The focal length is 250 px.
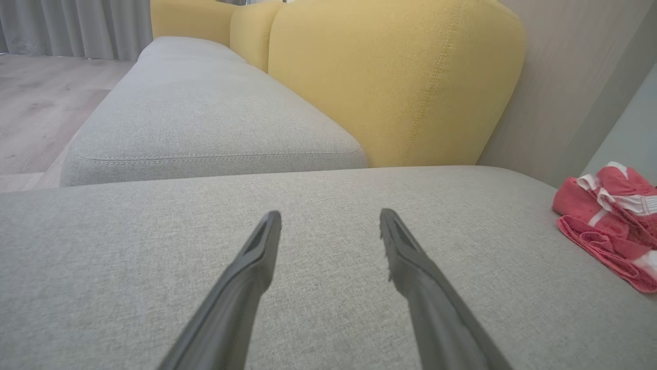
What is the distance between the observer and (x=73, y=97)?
4.771 ft

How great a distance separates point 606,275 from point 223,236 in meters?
0.37

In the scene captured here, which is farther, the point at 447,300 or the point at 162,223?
the point at 162,223

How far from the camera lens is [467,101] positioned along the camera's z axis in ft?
1.74

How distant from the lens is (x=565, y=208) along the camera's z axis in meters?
0.32

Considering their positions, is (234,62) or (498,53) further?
(234,62)

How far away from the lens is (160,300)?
0.14 m

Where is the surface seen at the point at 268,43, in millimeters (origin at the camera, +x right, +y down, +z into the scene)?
(-326, -825, 1340)

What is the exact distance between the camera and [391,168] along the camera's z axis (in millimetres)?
419

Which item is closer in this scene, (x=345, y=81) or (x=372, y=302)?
(x=372, y=302)

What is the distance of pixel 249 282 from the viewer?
0.07 metres

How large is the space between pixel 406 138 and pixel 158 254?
515mm

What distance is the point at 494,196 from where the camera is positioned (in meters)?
0.36

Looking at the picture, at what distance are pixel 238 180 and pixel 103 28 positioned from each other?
3.52 m

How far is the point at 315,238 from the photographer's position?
20.9 centimetres

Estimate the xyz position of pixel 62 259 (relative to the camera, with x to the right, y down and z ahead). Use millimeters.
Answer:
(-172, 41, 154)

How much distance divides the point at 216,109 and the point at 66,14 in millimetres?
3324

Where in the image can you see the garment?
(611,226)
